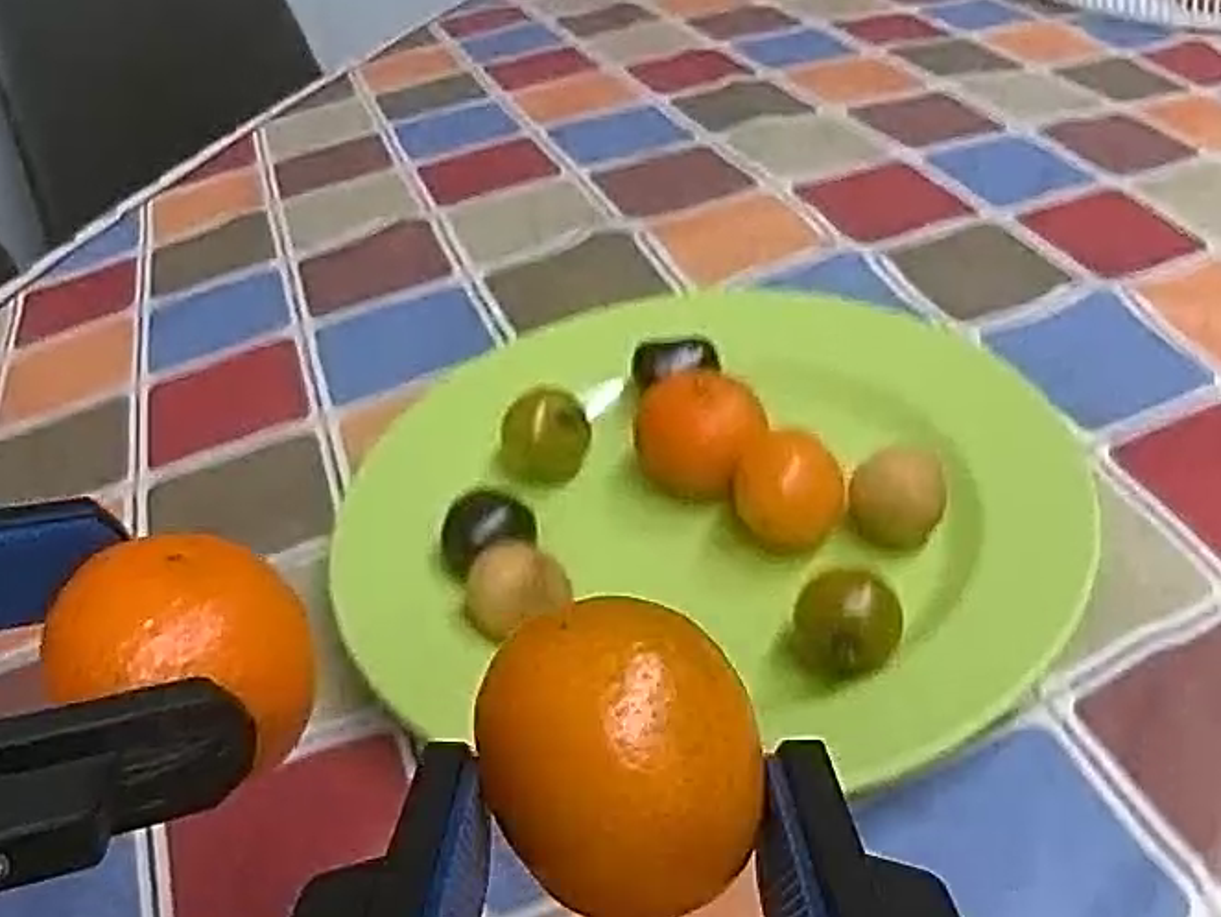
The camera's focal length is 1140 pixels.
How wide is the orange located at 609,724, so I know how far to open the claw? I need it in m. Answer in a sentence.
Measured across, the orange located at 609,724 comes to 0.029 meters.
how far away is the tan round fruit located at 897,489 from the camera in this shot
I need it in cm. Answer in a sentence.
From where the picture was taken, the tan round fruit located at 897,489 is about 30.7 centimeters away.
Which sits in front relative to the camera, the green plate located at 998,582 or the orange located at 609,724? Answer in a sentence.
Of the green plate located at 998,582 and the orange located at 609,724, the camera is closer to the orange.
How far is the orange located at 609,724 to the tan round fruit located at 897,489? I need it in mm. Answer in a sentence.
The orange located at 609,724 and the tan round fruit located at 897,489 are 213 millimeters apart.
